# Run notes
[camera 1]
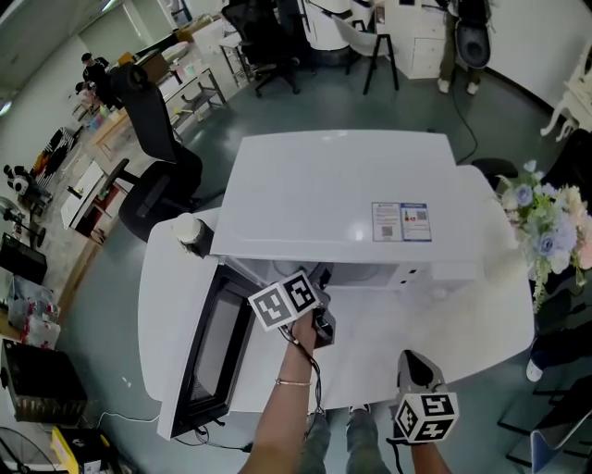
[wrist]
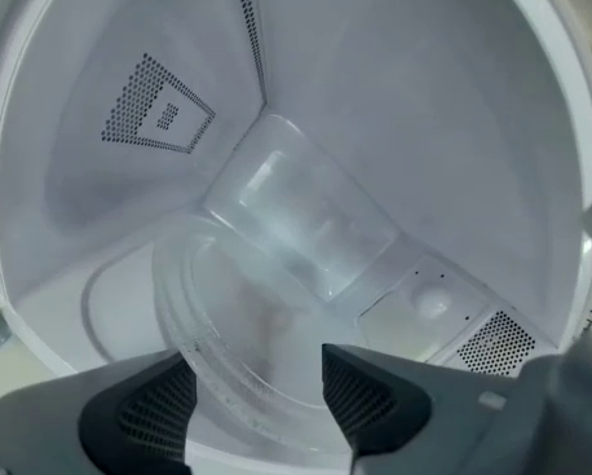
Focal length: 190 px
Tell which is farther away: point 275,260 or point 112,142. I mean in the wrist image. point 275,260
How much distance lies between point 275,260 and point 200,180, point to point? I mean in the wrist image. 15.7 cm
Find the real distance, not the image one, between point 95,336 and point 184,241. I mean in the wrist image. 12.5 cm
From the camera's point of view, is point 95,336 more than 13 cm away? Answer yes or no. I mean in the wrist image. no
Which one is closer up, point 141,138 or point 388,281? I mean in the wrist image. point 141,138
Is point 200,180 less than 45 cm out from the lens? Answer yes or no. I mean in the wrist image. yes
